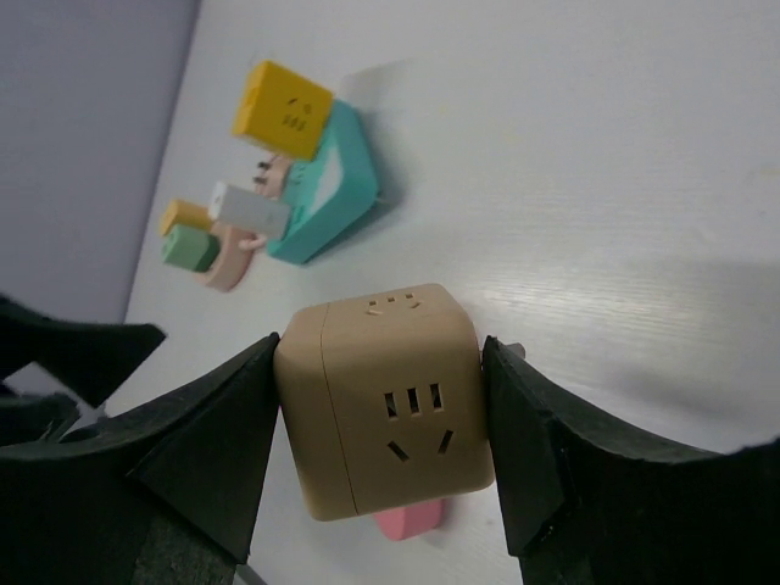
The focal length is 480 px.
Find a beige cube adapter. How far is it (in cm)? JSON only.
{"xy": [378, 372], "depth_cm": 12.6}
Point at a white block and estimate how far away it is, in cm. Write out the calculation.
Location: (234, 206)
Edges: (211, 199), (287, 223)
Span in pixels = √((287 - 211)² + (223 - 199)²) = 80 px
True span ≈ 6.3 cm
Distance from the camera = focal length × true span / span in pixels = 480 × 6.3 / 80 = 37.8 cm
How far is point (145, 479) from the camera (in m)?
0.07
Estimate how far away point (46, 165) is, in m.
0.68
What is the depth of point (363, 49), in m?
0.44
